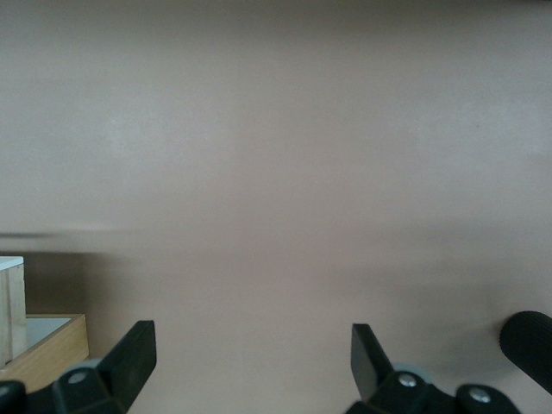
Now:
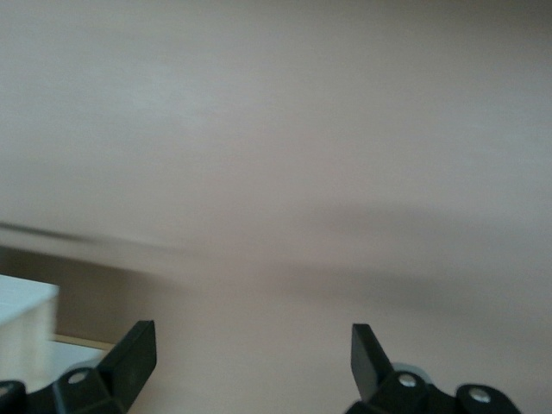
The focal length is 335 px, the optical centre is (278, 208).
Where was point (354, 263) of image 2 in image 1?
[245, 219]
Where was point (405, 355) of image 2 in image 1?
[298, 283]
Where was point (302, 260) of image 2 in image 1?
[208, 223]
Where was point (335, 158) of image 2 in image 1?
[217, 144]
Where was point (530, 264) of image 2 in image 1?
[370, 198]
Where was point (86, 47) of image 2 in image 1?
[28, 94]
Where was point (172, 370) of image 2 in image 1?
[127, 326]
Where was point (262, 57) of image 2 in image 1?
[153, 83]
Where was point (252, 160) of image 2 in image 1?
[159, 156]
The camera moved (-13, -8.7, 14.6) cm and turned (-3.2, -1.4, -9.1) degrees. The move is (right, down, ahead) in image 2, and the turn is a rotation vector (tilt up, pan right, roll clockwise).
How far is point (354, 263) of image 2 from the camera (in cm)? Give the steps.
In image 1: (245, 219)
Lens distortion: small
With the camera's turn undone = (245, 219) rotated by (3.2, 1.4, 9.1) degrees = (253, 196)
Disparity in x = 253 - 354 = -101 px
Pixels from centre = 253 - 278 = -25 px
Depth = (focal length · move right - pixels from centre · move ahead) / disparity = (335 · (-13) - (-25) · 14.6) / (-101) = (-4355 - (-365)) / (-101) = -3990 / (-101) = 39.5 cm
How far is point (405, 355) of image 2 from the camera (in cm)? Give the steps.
In image 1: (298, 283)
Lens distortion: small
With the camera's turn undone = (298, 283) rotated by (3.2, 1.4, 9.1) degrees = (295, 267)
Disparity in x = 295 - 405 = -110 px
Pixels from centre = 295 - 278 = 17 px
Depth = (focal length · move right - pixels from centre · move ahead) / disparity = (335 · (-13) - 17 · 14.6) / (-110) = (-4355 - 248.2) / (-110) = -4603.2 / (-110) = 41.8 cm
